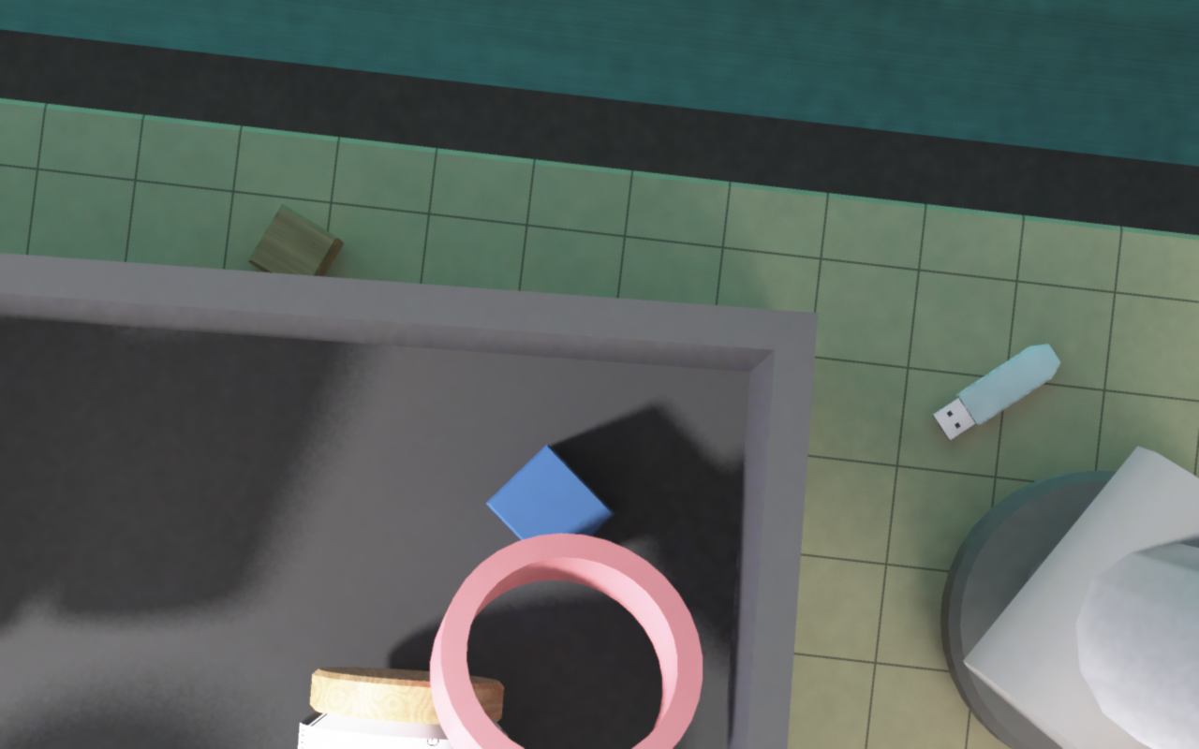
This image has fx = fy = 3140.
In this picture, how far from the camera is the jar @ (x=382, y=709)?
Options: 66 inches | 29 inches | 44 inches | 20 inches
44 inches

The cube @ (x=295, y=246) is how far from the camera?
Options: 46 inches | 82 inches
46 inches

How far from the camera would you say the plug @ (x=998, y=389) is?
Options: 47 inches | 90 inches
47 inches

Where along the depth axis is the block @ (x=549, y=500), counting from the camera?
Options: 45 inches | 85 inches
45 inches

What depth does the camera see point (x=518, y=506) at?
Options: 45 inches | 25 inches
45 inches

Tell me the distance from the viewpoint to point (x=497, y=462).
Options: 47 inches | 92 inches
47 inches

